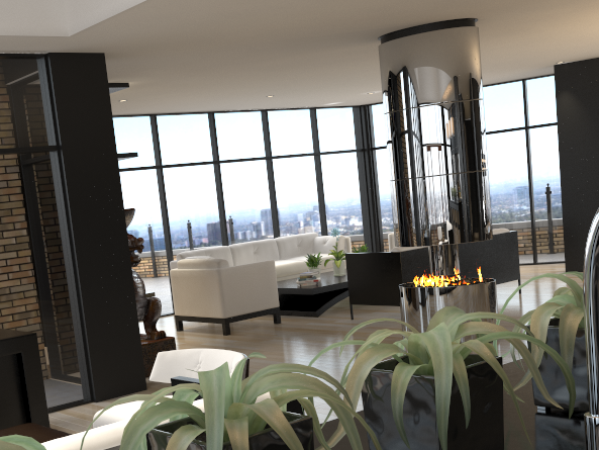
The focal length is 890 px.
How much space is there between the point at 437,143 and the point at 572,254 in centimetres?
531

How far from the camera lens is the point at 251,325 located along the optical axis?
34.3 feet

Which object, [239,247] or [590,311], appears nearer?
[590,311]

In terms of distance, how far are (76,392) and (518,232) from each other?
8770 millimetres

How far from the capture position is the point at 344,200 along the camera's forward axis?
14595 mm

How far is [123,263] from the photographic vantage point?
7165 millimetres

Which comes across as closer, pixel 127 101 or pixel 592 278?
pixel 592 278

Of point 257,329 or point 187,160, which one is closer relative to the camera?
point 257,329

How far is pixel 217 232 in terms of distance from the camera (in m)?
12.9

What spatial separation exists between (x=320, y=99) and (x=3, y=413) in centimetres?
822

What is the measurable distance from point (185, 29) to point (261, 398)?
4.10m

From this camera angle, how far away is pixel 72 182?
6.90 m

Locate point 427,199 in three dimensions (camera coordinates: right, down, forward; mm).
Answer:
(1094, -205, 7887)

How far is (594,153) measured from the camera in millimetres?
12184

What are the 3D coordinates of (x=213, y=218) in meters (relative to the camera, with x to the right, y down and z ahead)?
(-1.23, -0.09, 12.84)

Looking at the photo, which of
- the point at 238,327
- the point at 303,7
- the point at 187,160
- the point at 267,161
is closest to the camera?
the point at 303,7

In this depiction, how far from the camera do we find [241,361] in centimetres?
105

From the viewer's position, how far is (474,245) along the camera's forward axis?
404 inches

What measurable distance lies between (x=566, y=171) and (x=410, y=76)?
5.18 metres

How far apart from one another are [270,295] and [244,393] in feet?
30.3

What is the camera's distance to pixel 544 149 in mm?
13726

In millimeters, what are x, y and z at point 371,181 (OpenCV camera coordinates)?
(1149, -686, 14838)

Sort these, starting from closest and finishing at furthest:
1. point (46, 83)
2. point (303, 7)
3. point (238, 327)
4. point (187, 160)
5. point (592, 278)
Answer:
point (592, 278) → point (303, 7) → point (46, 83) → point (238, 327) → point (187, 160)
